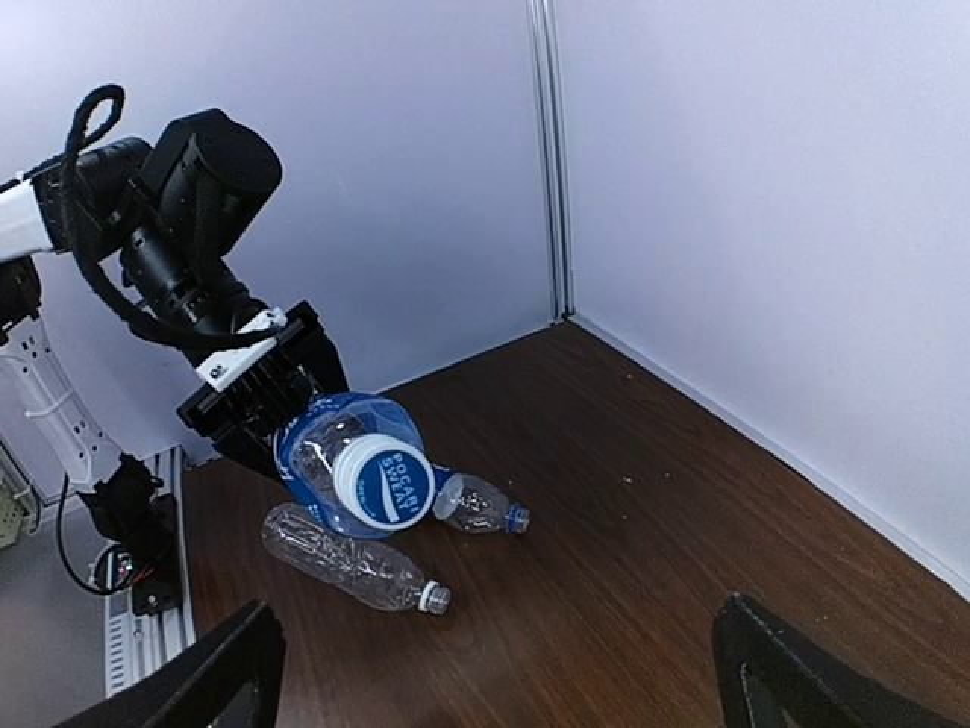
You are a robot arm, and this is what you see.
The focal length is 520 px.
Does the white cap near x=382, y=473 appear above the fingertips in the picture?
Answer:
Yes.
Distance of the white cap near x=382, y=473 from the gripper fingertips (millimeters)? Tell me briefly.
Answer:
79 mm in a straight line.
